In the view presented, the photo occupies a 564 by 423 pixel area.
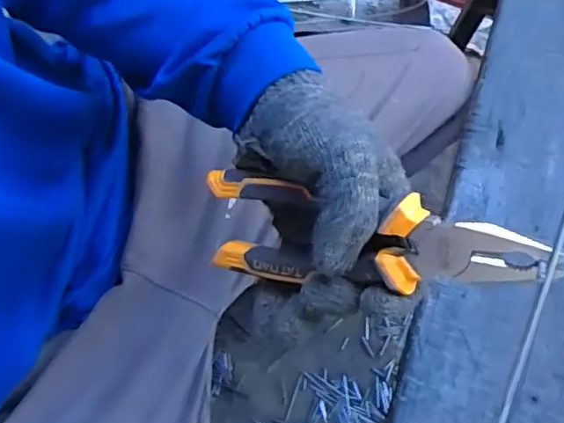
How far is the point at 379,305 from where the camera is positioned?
0.29 meters

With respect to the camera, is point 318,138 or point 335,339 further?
point 335,339

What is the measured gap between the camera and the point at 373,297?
11.66 inches

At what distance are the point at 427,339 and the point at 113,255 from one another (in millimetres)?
256

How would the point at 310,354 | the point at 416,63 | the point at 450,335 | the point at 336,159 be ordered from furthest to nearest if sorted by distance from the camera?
the point at 310,354, the point at 416,63, the point at 450,335, the point at 336,159

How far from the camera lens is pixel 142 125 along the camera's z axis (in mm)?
486

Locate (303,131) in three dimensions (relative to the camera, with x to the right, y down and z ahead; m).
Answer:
(0.011, -0.039, 0.283)

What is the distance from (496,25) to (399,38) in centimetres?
10.1

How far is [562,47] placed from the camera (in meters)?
0.54

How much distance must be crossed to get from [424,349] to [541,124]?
23.6 centimetres

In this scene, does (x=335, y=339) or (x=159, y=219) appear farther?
(x=335, y=339)

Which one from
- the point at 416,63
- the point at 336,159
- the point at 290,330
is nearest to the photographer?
the point at 336,159

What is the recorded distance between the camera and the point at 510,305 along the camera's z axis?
1.534ft

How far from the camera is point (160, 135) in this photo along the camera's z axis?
48.8 centimetres

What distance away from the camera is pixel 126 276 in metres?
0.44

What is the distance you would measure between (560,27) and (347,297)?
0.41 metres

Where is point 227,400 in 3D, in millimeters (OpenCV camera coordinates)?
(-78, 273, 844)

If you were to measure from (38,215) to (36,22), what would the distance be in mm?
131

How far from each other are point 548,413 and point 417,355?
109 millimetres

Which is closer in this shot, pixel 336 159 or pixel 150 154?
pixel 336 159

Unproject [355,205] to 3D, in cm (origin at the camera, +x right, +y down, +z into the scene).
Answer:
(3.5, -0.3, 27.4)

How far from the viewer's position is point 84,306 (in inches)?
16.83

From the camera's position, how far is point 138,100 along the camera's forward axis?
48.9cm
